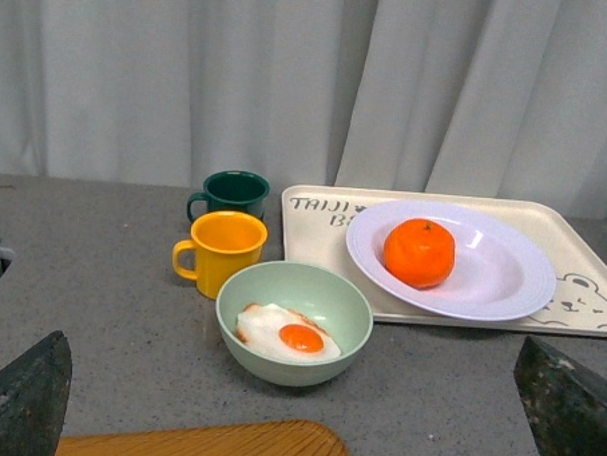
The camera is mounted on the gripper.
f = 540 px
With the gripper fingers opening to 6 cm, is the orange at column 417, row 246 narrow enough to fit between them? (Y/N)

N

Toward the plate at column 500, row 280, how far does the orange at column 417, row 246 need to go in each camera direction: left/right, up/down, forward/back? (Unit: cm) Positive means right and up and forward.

+11.3, -3.7, +5.2

